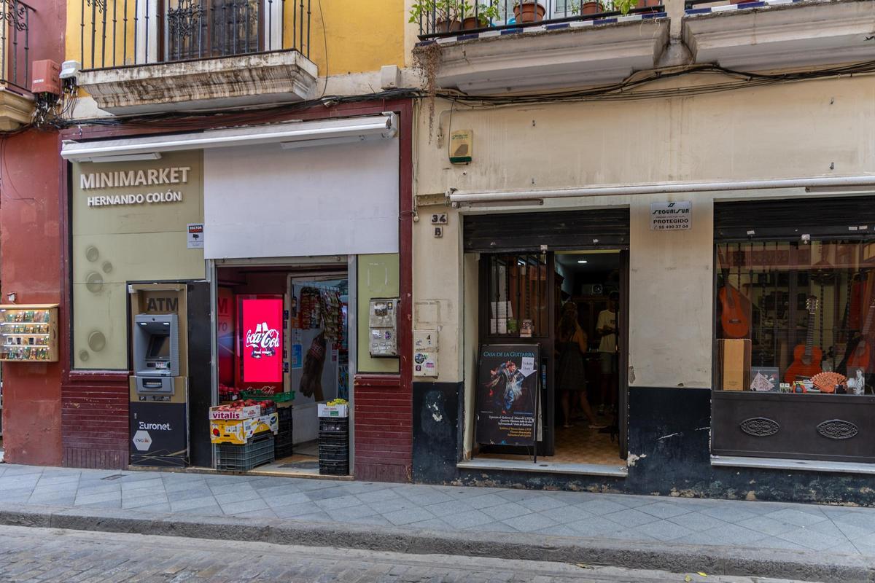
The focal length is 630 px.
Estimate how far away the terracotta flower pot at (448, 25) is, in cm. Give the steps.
Edges: (434, 25), (461, 23)
Real size: about 30.6 cm
Apparent size = sqrt((461 - 434)^2 + (25 - 23)^2) = 27 px
Depth = focal length * real size / apparent size = 630 * 30.6 / 27 = 714.0 cm
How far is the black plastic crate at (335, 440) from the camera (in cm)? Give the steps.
Edges: (317, 440), (349, 439)
Real size: about 37.2 cm
Apparent size = sqrt((349 - 317)^2 + (440 - 439)^2) = 32 px
Depth = focal length * real size / apparent size = 630 * 37.2 / 32 = 732.4 cm
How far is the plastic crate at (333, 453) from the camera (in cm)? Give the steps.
Edges: (318, 452), (349, 452)
Real size: about 36.2 cm
Apparent size = 349 - 318 = 31 px
Depth = focal length * real size / apparent size = 630 * 36.2 / 31 = 735.7 cm
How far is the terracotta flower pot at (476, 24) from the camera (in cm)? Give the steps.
Edges: (462, 24), (487, 21)
Real size: about 28.7 cm
Apparent size = sqrt((487 - 462)^2 + (24 - 21)^2) = 25 px
Depth = focal length * real size / apparent size = 630 * 28.7 / 25 = 723.2 cm
